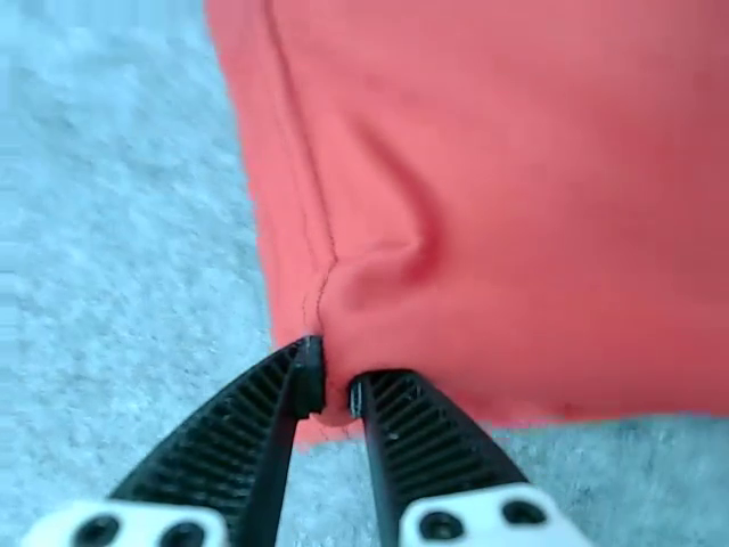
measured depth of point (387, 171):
14 centimeters
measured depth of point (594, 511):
16 centimeters
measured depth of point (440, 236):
14 centimeters
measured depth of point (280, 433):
10 centimeters
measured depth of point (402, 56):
14 centimeters
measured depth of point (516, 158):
14 centimeters
